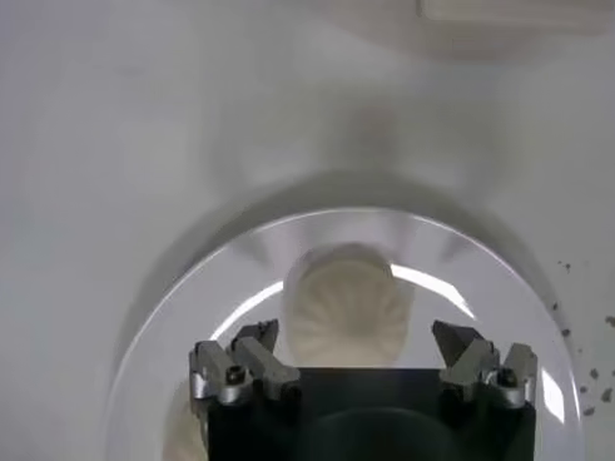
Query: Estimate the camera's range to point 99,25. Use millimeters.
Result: Approximately 273 millimeters.
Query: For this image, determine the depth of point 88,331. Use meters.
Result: Approximately 0.28 meters.
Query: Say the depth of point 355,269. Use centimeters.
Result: Approximately 26 centimeters.
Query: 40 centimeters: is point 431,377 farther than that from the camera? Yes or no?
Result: No.
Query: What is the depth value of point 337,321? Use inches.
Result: Approximately 10 inches.
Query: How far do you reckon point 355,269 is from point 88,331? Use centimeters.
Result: Approximately 18 centimeters.
